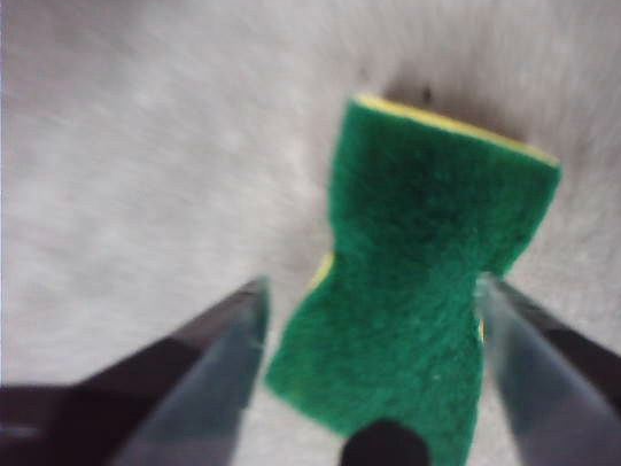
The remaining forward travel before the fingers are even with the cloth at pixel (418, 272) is 0.018 m.
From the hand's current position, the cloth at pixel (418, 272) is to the right.
